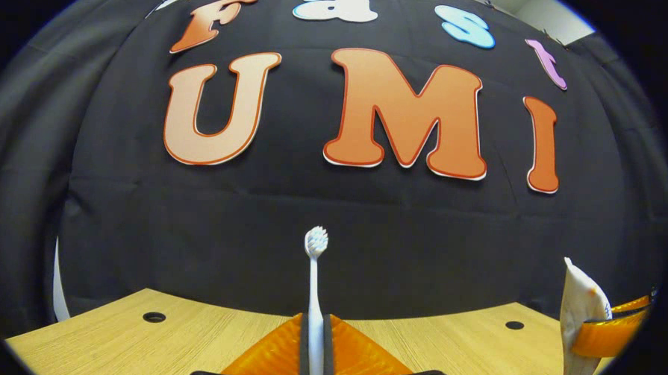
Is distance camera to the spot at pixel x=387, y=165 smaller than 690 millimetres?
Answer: Yes.
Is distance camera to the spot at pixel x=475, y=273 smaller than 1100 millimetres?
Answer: Yes.
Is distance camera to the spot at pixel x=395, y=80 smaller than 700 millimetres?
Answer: Yes.
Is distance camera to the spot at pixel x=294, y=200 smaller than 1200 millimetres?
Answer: Yes.
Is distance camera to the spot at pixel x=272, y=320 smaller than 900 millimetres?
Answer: Yes.
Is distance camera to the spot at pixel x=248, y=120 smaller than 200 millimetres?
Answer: No.
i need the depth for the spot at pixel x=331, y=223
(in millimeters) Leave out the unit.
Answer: 480
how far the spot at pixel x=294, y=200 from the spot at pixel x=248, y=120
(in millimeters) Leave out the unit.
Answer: 222
